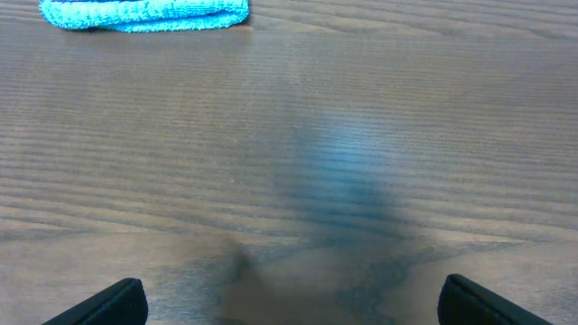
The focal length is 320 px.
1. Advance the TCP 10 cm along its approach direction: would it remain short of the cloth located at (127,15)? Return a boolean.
true
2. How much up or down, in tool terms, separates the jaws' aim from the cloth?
Estimate: 7.7 cm up.
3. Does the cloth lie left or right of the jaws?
The cloth? left.
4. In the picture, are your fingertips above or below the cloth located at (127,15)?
In the picture, the fingertips are below the cloth located at (127,15).
